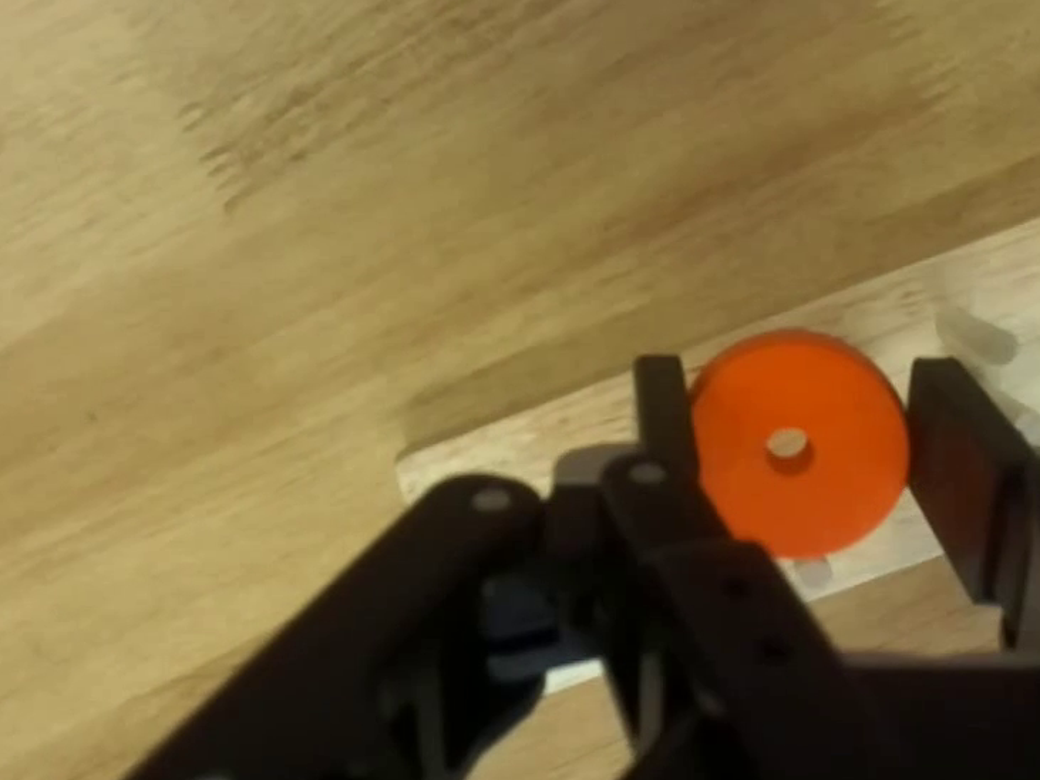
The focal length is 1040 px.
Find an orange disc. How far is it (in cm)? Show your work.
Location: (803, 508)
Opposite edges: (723, 351), (873, 531)
Size in the image = sqrt((873 - 723)**2 + (531 - 351)**2) = 234 px
Real size ~ 3.7 cm
Distance = focal length * real size / size in the image = 1040 * 3.7 / 234 = 16.4 cm
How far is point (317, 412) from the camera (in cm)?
21.1
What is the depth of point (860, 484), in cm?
16.6
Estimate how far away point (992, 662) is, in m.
0.097
